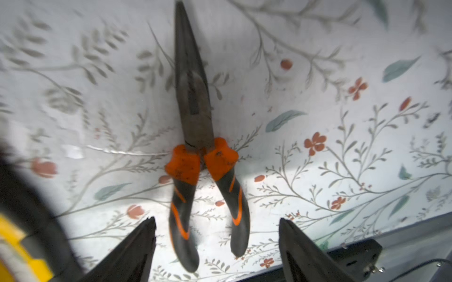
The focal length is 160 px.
> In the image seen by the wrist camera, must the arm shift upward or downward to aim at the orange-and-black long-nosed pliers?
up
